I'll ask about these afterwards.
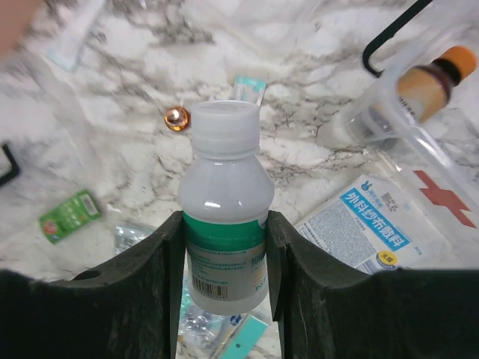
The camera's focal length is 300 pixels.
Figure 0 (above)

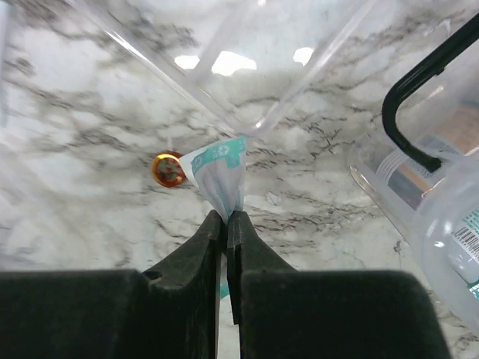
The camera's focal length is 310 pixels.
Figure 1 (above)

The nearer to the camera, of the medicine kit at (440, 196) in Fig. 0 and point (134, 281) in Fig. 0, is point (134, 281) in Fig. 0.
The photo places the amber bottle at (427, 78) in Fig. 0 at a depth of 9.3 inches.
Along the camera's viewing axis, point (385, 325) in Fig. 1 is 1.2 inches out.
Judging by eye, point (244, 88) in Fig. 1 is 8.0 inches from the camera.
